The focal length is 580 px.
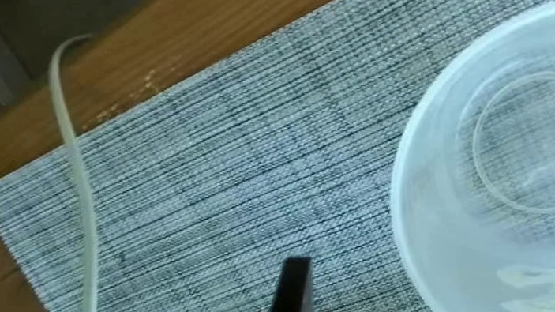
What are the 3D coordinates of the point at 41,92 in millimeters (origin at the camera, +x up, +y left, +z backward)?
(36, 135, -365)

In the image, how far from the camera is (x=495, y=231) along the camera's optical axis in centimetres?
30.3

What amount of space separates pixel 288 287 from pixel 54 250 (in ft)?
0.953

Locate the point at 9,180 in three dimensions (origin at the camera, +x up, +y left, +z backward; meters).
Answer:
(-0.016, 0.162, -0.384)

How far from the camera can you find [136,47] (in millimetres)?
343

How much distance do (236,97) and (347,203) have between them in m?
0.085

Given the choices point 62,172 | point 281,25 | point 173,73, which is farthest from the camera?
point 62,172

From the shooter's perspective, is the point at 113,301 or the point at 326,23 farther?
the point at 113,301

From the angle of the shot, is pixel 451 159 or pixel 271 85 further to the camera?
pixel 271 85

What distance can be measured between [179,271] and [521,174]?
0.213 meters

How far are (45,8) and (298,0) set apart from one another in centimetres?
93.7

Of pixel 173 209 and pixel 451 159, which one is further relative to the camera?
pixel 173 209

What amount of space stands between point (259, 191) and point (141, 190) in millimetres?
73

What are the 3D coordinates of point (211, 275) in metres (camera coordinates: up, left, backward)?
(-0.074, 0.040, -0.362)

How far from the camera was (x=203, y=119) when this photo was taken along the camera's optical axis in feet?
1.117

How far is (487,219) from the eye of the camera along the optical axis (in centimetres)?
30.4

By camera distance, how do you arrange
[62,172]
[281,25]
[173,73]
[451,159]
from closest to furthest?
[451,159], [281,25], [173,73], [62,172]

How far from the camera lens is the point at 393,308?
1.087ft

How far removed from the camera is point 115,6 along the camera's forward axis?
1088 millimetres

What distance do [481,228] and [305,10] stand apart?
150 millimetres

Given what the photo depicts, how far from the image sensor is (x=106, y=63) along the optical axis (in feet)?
1.148

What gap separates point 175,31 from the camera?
0.334 meters

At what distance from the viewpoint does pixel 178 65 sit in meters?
0.338
